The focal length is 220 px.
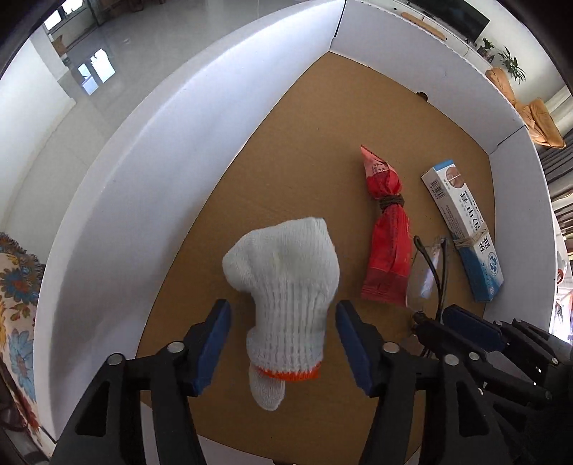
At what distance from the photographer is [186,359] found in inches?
2.76

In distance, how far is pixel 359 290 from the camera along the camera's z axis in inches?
5.45

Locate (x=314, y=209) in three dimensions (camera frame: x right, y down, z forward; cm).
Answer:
(2.3, -2.6, 14.6)

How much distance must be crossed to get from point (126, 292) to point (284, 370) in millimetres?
85

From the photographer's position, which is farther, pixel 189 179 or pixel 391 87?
pixel 391 87

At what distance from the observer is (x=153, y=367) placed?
6.5cm

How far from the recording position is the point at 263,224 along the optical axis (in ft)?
0.46

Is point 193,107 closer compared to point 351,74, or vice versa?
point 193,107

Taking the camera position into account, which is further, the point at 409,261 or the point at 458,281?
the point at 458,281

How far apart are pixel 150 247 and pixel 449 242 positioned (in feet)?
0.72

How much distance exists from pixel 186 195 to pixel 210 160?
2.5 centimetres

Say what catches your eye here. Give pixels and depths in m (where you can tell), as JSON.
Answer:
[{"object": "brown floor", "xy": [286, 161], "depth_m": 0.151}, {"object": "orange cuff band", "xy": [292, 375]}]

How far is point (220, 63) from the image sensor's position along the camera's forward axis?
67 mm

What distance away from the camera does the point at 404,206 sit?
154 millimetres

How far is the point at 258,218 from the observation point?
0.464 feet

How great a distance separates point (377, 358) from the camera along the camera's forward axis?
0.07 meters

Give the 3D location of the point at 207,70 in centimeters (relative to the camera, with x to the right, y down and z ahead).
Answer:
(-2.9, -7.1, 6.4)

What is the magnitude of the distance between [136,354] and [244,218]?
0.12m
